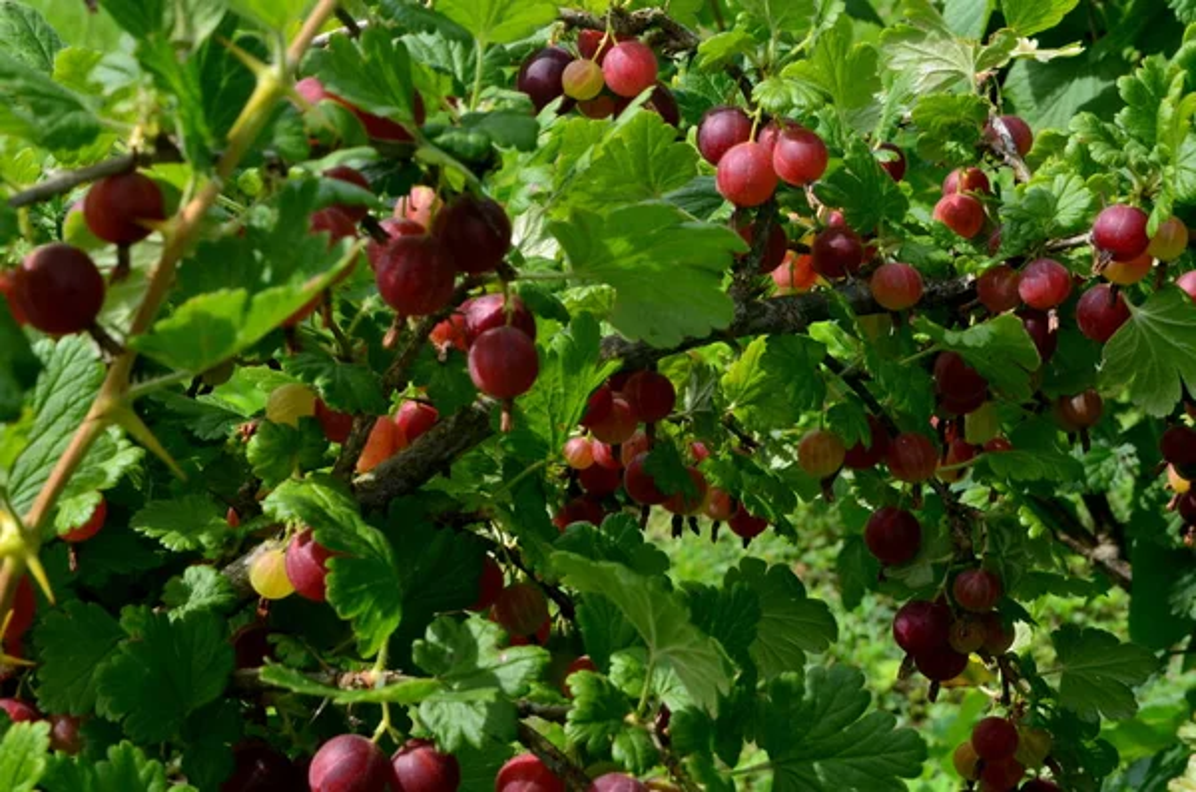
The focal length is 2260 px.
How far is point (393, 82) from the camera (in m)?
0.419
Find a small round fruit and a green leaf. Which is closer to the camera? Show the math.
Small round fruit: at (58, 290), depth ≈ 38.5 cm
Green leaf: at (654, 268), depth ≈ 47.1 cm
Compare the depths: 38.5 < 47.1
Closer: small round fruit
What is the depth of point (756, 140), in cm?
58.4
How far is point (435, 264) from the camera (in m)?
0.426
